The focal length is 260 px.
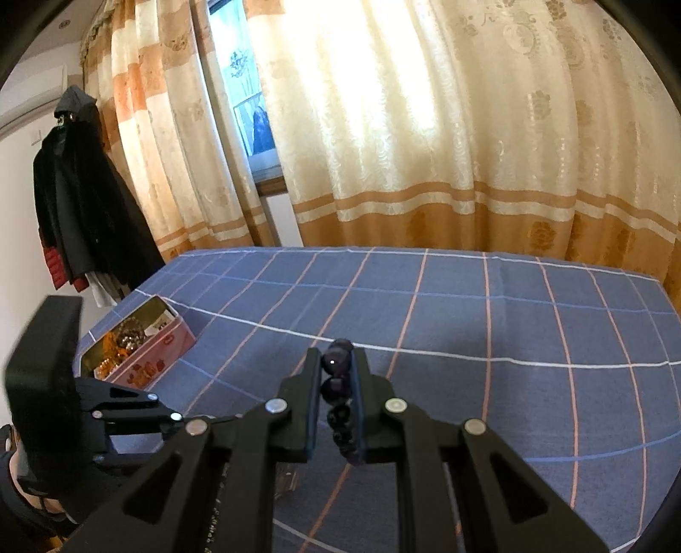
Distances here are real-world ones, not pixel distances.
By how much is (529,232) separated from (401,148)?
1.339 ft

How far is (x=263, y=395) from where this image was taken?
0.762 feet

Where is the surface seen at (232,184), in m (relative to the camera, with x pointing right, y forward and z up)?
(-0.347, 0.812, 0.368)

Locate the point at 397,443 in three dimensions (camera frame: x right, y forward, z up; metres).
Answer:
(0.019, 0.066, -0.045)

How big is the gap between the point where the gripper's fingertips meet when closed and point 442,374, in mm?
128

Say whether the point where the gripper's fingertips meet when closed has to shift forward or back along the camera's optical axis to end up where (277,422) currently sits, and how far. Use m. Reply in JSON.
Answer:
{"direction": "back", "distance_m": 0.058}

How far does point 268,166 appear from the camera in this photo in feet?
3.09

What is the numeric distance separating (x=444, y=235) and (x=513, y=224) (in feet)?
0.71

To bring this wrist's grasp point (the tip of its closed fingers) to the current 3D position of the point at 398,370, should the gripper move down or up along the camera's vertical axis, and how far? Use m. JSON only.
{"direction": "down", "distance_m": 0.036}

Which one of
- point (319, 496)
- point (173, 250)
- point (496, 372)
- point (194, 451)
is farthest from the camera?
point (173, 250)

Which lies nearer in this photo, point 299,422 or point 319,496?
point 299,422

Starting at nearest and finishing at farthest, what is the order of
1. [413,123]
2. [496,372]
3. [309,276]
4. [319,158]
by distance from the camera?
[496,372]
[309,276]
[413,123]
[319,158]

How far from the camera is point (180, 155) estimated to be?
2.821ft

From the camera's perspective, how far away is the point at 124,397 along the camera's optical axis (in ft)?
0.45

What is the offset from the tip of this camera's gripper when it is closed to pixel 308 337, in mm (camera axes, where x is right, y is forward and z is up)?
(-28, 160, -17)

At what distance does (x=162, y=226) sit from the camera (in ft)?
3.46

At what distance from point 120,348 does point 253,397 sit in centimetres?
23.2

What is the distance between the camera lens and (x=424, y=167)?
0.64 metres

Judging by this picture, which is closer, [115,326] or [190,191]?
[115,326]

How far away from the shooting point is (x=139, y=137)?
822 mm

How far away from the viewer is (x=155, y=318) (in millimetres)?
399

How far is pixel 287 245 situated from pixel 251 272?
611 millimetres

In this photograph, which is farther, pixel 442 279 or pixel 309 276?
pixel 309 276

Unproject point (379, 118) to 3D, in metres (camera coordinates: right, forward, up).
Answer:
(0.117, 0.541, 0.429)

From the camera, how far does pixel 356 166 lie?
650mm

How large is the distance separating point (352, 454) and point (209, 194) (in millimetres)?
953

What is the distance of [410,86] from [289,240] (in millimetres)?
726
